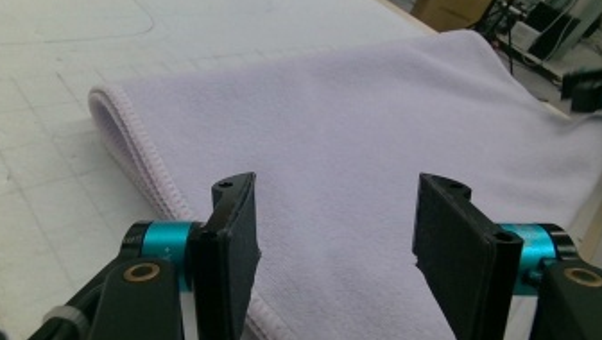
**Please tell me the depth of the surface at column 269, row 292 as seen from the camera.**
The camera is 138 millimeters from the surface at column 269, row 292.

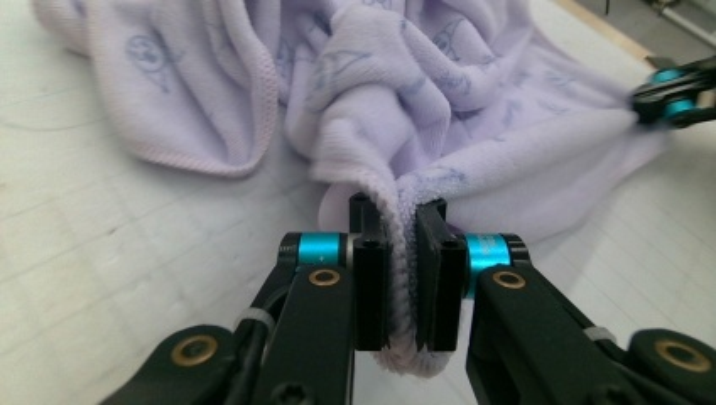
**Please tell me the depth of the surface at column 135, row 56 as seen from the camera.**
The camera is 164 millimeters from the surface at column 135, row 56.

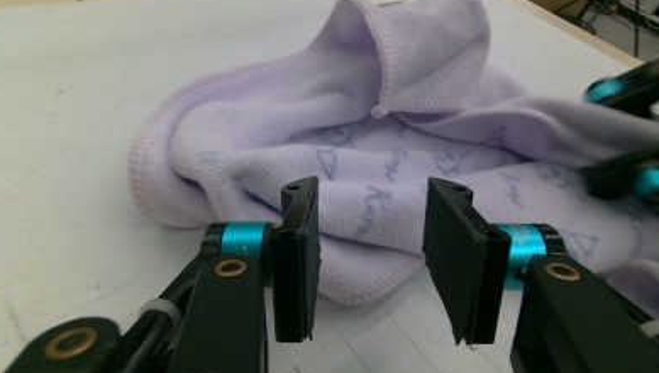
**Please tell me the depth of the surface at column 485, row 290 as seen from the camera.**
The camera is 71 millimeters from the surface at column 485, row 290.

